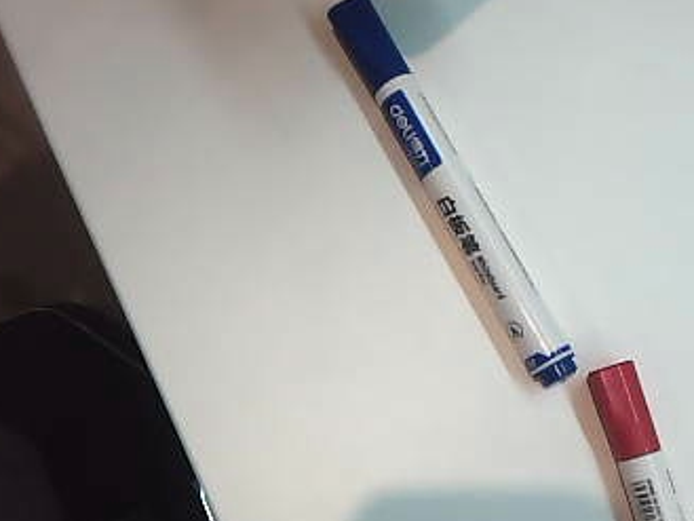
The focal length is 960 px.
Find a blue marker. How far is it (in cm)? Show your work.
Position in the image: (545, 353)
Opposite edges: (341, 1), (561, 381)
Span in pixels = √((561 - 341)² + (381 - 1)²) = 439 px
Physical span ≈ 14.5 cm
Distance from the camera = focal length · physical span / span in pixels = 960 · 14.5 / 439 = 31.7 cm
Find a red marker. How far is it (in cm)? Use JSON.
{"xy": [614, 389], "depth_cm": 31.0}
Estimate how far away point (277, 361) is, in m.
0.32
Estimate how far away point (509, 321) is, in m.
0.31
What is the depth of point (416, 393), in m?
0.32
